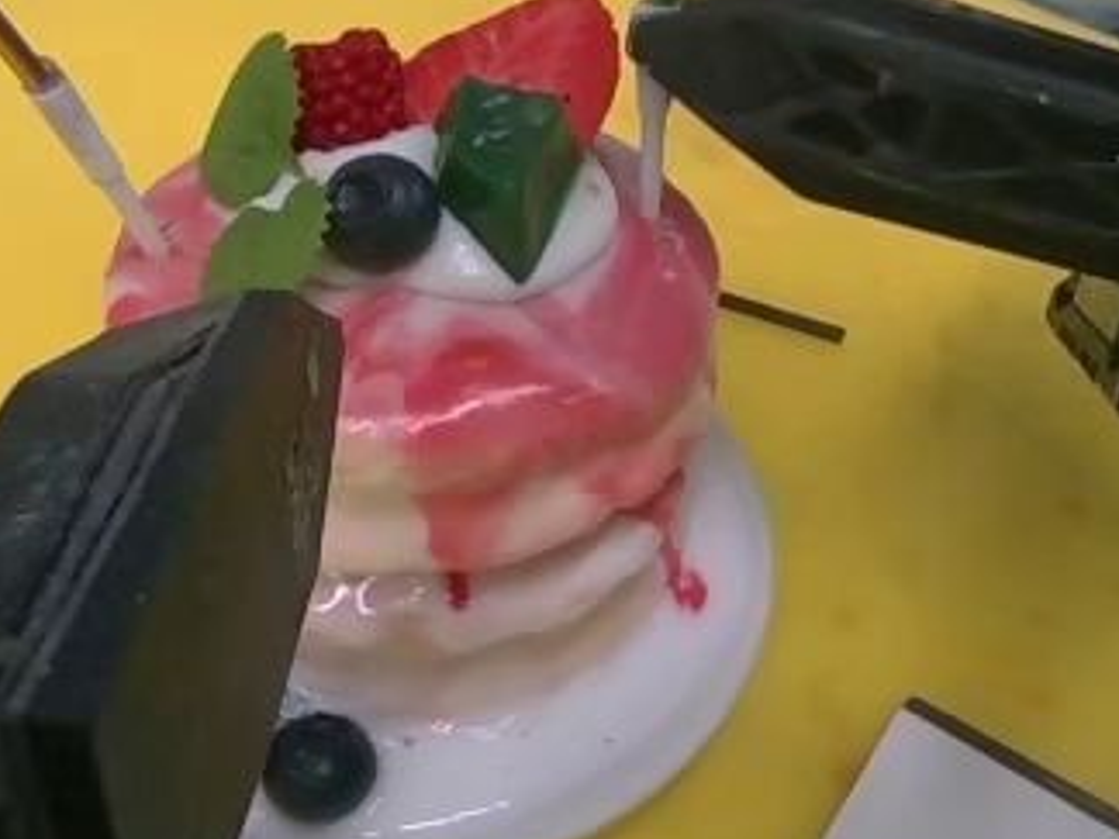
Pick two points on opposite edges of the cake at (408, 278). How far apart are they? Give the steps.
Real span ~ 9.3 cm
Edge pixels: (304, 47), (585, 667)
Span in the image = sqrt((585 - 304)**2 + (667 - 47)**2) = 681 px
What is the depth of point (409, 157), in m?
0.169
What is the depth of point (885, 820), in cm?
19.0
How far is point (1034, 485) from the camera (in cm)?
25.0
